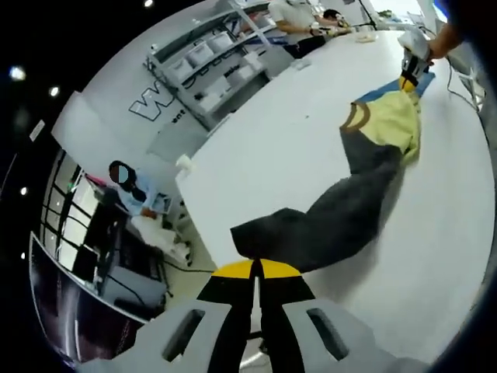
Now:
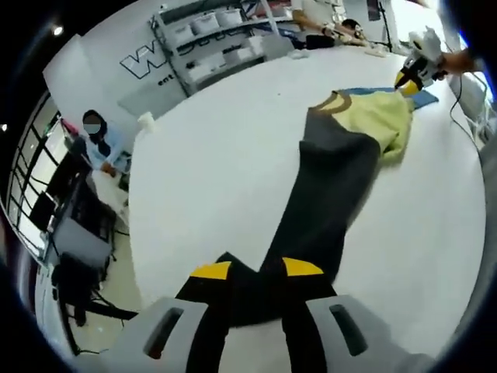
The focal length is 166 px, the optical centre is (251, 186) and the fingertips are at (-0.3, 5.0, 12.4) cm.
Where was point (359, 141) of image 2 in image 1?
[385, 151]
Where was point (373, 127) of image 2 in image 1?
[393, 135]
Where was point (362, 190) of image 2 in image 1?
[392, 197]
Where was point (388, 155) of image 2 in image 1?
[408, 155]
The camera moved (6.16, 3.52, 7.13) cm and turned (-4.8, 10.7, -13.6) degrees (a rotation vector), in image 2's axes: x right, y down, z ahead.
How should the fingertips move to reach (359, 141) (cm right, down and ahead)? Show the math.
In image 1: (385, 151)
Lens distortion: too large to triangulate
Depth by eye ≈ 16.7 cm
Right of the camera ≈ 13.2 cm
Down from the camera ≈ -5.6 cm
From the fingertips = (right, down, depth) - fingertips = (13.2, -5.6, 16.7) - (-0.3, 5.0, 12.4) = (13.5, -10.6, 4.3) cm
Would closing now pinch that exact spot? no
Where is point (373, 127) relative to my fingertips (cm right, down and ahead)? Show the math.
In image 1: (393, 135)
Lens distortion: too large to triangulate
Depth by eye ≈ 18.2 cm
Right of the camera ≈ 17.7 cm
Down from the camera ≈ -8.5 cm
From the fingertips = (right, down, depth) - fingertips = (17.7, -8.5, 18.2) - (-0.3, 5.0, 12.4) = (18.0, -13.5, 5.8) cm
Would closing now pinch that exact spot? no
